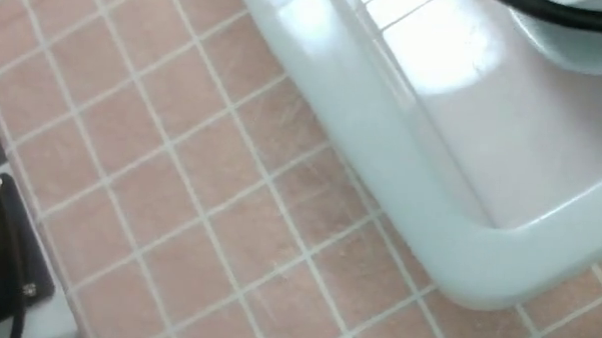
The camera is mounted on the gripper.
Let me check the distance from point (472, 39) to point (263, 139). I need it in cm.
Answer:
11.9 centimetres
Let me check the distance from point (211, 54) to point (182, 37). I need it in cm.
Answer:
2.2 centimetres
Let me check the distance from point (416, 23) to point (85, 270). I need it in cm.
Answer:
21.6 centimetres
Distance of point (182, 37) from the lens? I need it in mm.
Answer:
523 millimetres
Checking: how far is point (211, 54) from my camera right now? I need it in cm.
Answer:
51.3 centimetres
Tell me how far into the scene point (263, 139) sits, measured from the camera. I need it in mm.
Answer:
485 millimetres
